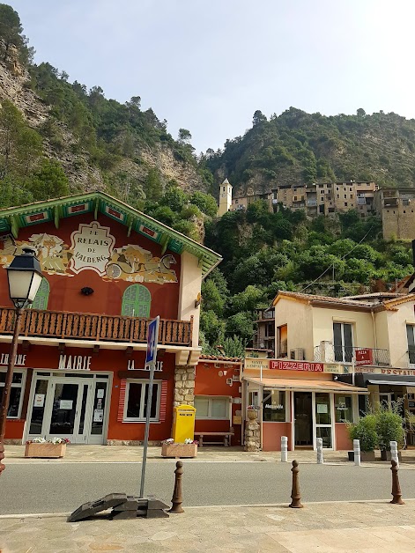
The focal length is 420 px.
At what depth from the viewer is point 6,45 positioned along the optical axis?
66.2m

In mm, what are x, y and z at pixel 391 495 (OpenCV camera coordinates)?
(3716, 4418, 8555)

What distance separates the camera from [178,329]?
1573cm

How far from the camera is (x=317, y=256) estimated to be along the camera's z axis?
220ft

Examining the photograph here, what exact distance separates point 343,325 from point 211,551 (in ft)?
58.6

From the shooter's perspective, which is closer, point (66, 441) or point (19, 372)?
point (66, 441)

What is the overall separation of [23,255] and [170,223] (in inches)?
2347

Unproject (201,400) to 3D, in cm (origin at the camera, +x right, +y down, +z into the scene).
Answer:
(-24, 491, 1683)

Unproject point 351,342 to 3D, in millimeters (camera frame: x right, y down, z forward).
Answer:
(7135, 3305, 21062)

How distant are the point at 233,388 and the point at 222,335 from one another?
3354 centimetres

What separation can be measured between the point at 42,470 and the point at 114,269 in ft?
28.1

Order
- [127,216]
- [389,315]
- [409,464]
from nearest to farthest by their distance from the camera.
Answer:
[409,464]
[127,216]
[389,315]

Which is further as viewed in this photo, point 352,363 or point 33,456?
point 352,363

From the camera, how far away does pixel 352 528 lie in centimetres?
588

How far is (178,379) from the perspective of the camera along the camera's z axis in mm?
16016

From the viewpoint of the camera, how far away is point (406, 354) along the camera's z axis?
20.7m

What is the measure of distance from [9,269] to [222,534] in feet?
14.4

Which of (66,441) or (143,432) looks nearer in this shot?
(66,441)

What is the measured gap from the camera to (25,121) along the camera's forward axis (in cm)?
5950

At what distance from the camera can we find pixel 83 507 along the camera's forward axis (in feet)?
19.1

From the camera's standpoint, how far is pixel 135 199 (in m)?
75.9

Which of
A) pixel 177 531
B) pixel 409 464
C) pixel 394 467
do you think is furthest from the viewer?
pixel 409 464

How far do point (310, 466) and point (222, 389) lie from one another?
5368mm
